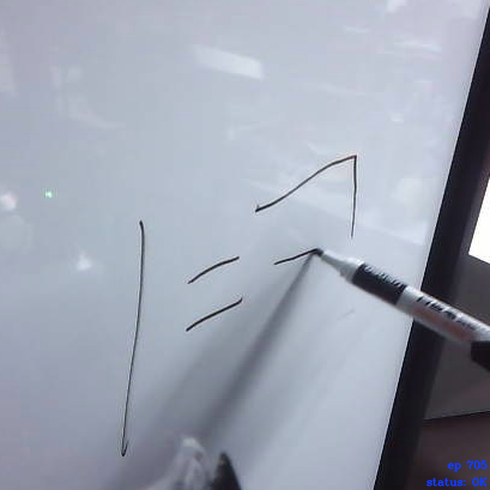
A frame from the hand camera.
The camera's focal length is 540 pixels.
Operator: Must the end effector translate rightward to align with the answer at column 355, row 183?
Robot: yep
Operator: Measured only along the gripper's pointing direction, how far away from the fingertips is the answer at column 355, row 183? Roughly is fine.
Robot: 25cm
